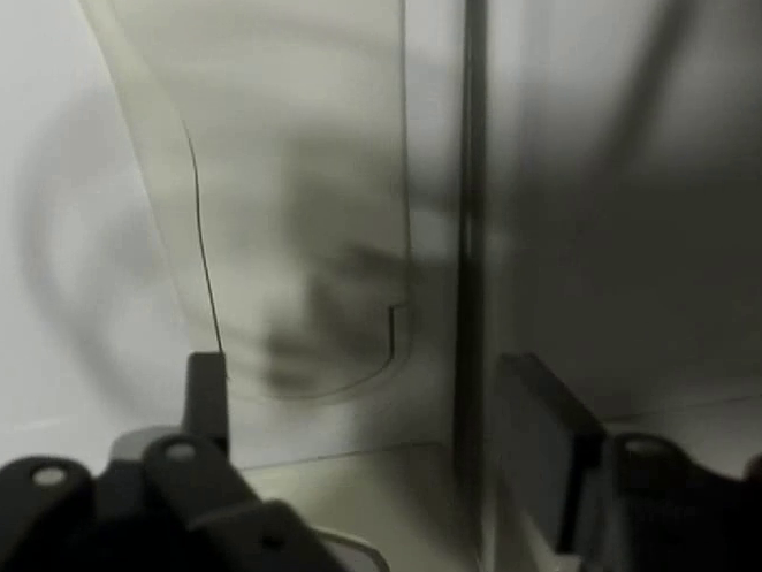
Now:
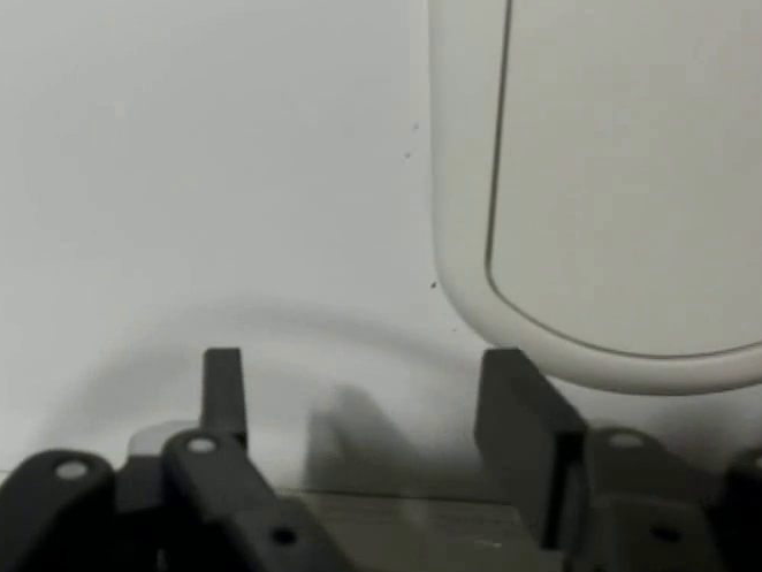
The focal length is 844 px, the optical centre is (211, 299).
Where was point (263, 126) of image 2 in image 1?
[97, 324]
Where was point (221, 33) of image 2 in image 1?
[67, 287]
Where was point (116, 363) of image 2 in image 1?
[39, 443]
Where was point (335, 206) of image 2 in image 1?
[143, 353]
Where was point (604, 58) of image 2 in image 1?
[257, 282]
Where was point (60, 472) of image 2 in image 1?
on the gripper
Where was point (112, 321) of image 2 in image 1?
[32, 424]
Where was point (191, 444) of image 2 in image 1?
on the gripper
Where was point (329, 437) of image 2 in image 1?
hidden
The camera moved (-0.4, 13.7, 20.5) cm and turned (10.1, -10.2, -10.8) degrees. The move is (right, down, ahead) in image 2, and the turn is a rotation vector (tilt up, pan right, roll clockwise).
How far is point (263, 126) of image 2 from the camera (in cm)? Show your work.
In image 1: (97, 324)
Lens distortion: small
With the camera's turn undone = (97, 324) rotated by (-10.1, 10.2, 10.8) degrees = (230, 466)
Shift in y = 466 − 126 = 340 px
Pixels from centre = 466 − 299 = 167 px
Depth = (focal length × move down − pixels from centre × move ahead) / shift = (844 × 13.7 − 167 × 20.5) / 340 = (11562.8 − 3423.5) / 340 = 8139.3 / 340 = 23.9 cm
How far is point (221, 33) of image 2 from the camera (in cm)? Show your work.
In image 1: (67, 287)
Lens distortion: small
With the camera's turn undone = (67, 287) rotated by (-10.1, 10.2, 10.8) degrees = (208, 423)
Shift in y = 423 − 33 = 390 px
Pixels from centre = 423 − 299 = 124 px
Depth = (focal length × move down − pixels from centre × move ahead) / shift = (844 × 13.7 − 124 × 20.5) / 390 = (11562.8 − 2542) / 390 = 9020.8 / 390 = 23.1 cm
